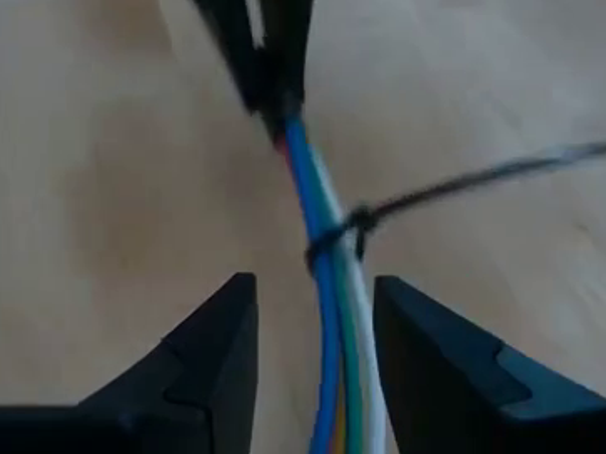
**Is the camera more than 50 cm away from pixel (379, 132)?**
No

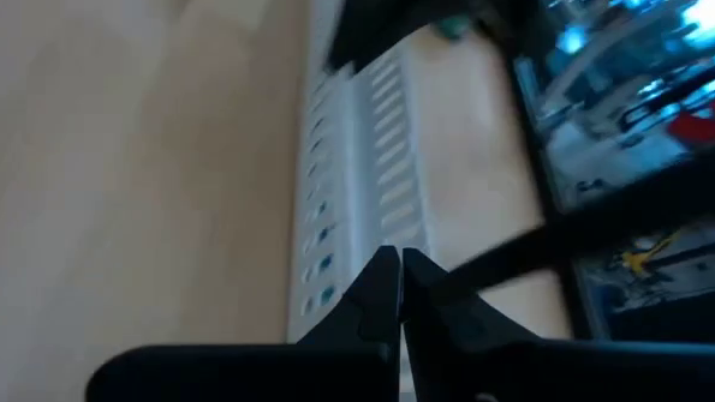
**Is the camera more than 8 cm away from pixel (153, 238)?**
Yes

